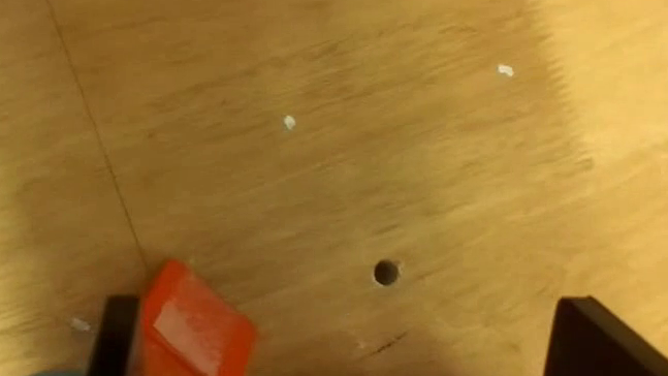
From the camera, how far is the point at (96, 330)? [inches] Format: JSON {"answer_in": 9.7}
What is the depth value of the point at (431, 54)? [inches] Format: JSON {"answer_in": 11.3}
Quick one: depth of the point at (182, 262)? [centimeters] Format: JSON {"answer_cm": 25.5}
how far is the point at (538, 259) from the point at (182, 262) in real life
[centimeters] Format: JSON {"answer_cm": 13.2}
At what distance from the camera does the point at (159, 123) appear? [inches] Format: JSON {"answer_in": 10.1}
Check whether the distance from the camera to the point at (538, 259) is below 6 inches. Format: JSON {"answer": false}
